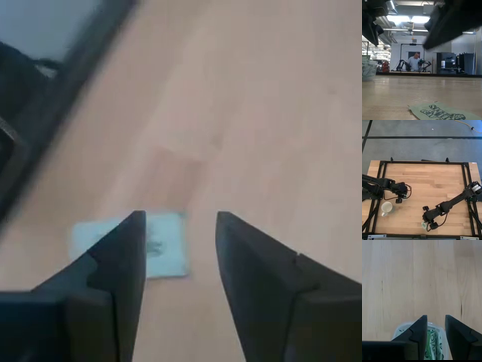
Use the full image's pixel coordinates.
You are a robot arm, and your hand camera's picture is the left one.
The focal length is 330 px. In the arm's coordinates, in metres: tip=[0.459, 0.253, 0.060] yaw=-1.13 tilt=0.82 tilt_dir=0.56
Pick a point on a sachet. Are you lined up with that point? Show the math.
Sachet: at (168, 245)
Going straight down, the gripper lands at: (186, 270)
Error right in the image ≈ -0.009 m
Error up in the image ≈ 0.012 m
Image right, in the arm's axes = (cos(yaw), sin(yaw)) = (cos(-1.13), sin(-1.13)) = (0.427, -0.904)
Image up, in the arm's axes = (-sin(yaw), cos(yaw)) = (0.904, 0.427)
Move = error right × image right + error up × image up = -0.009 × (0.427, -0.904) + 0.012 × (0.904, 0.427) = (0.007, 0.013) m
Target = tip + move = (0.459, 0.253) + (0.007, 0.013) = (0.466, 0.266) m
Length of the move = √(0.007² + 0.013²) = 0.015 m
Lined up (within 0.02 m)? 0.015 < 0.02, so yes
